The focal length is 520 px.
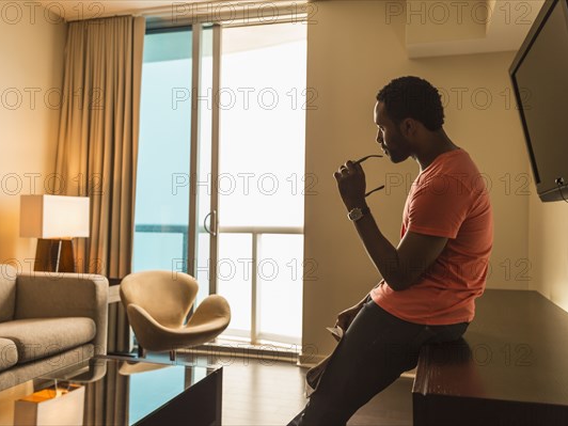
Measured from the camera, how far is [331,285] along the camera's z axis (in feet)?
13.3

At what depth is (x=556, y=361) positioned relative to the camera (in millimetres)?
1430

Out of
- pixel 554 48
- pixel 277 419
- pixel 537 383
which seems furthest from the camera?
pixel 277 419

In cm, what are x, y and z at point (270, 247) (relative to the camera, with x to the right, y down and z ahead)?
(-12, 31, 479)

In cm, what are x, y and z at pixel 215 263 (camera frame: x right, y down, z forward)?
(-60, 44, 455)

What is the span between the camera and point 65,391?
240 centimetres

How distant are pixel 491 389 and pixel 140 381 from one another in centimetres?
194

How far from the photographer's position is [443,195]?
1306 mm

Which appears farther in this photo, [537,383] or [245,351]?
[245,351]

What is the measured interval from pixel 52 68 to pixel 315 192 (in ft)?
8.87

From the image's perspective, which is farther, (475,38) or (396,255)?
(475,38)

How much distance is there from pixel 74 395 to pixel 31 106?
3025 mm

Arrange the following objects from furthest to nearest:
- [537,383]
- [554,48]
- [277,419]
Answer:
[277,419] > [554,48] > [537,383]

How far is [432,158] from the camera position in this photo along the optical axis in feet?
4.82

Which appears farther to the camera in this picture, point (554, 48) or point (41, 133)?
point (41, 133)

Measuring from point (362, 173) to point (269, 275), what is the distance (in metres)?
3.32

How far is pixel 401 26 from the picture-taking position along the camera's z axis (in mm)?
3957

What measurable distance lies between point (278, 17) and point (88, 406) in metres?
3.42

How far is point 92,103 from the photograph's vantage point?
187 inches

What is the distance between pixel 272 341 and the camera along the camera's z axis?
15.8 feet

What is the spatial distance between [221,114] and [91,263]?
176cm

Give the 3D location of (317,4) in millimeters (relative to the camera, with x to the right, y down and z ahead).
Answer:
(267, -1658, 4168)

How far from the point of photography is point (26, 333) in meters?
3.04
